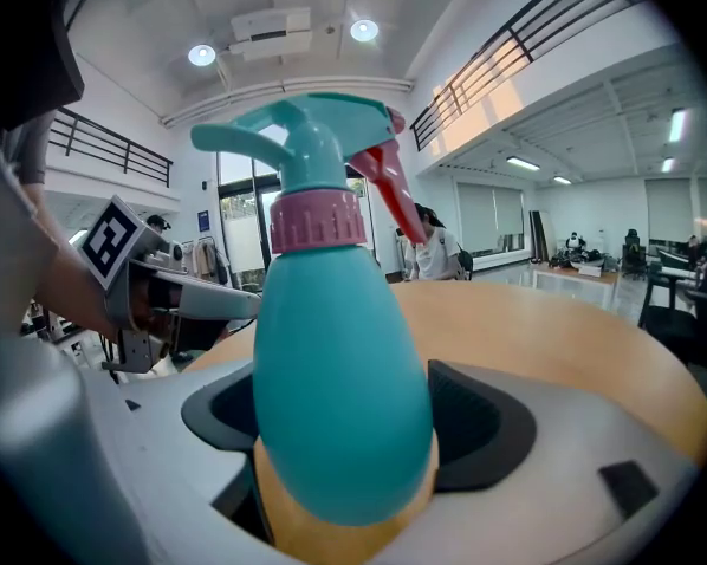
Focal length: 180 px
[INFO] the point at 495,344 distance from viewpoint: 0.28 meters
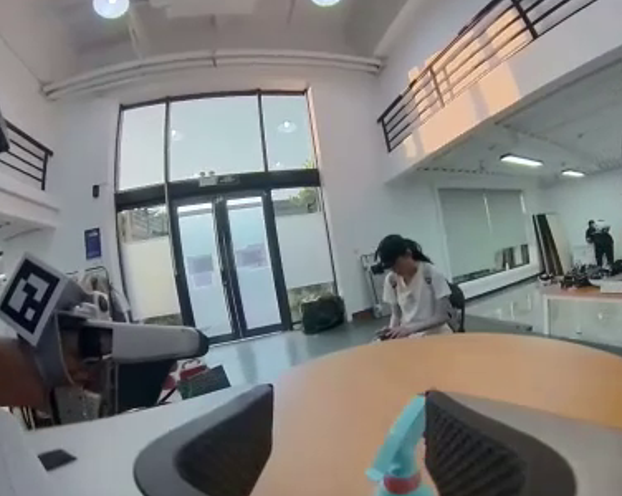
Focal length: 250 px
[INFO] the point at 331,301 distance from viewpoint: 3.78 meters
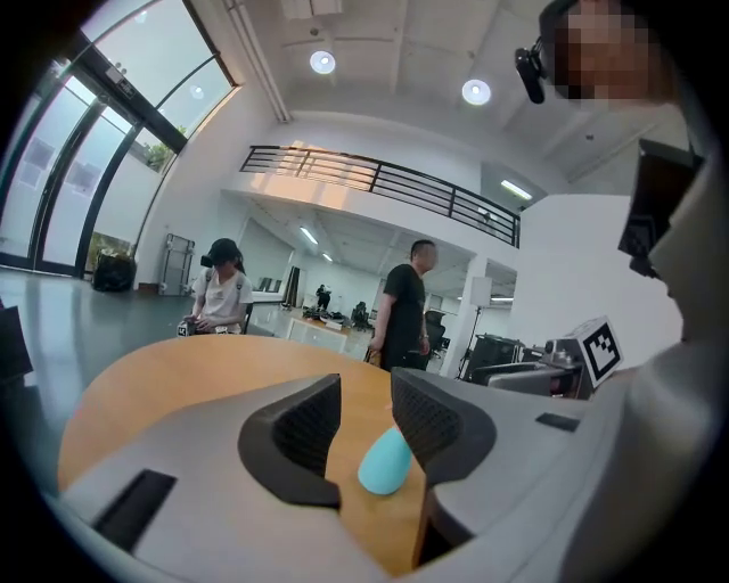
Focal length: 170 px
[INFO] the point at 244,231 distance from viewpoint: 3.94 meters
